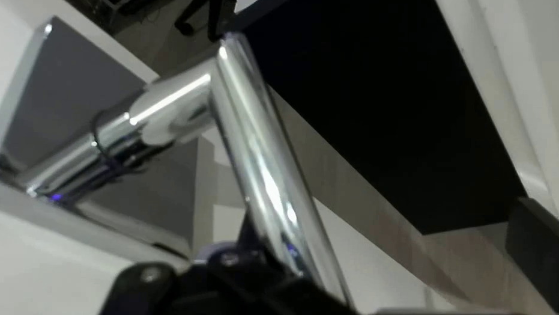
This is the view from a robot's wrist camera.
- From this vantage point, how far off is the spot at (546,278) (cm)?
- ~12.9 cm
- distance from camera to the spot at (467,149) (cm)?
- ~73.6 cm
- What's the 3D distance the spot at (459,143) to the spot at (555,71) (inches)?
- ~22.3 in
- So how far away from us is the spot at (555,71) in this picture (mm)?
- ~193 mm
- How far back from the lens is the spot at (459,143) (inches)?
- ~28.7 in
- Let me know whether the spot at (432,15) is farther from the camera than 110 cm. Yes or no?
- No
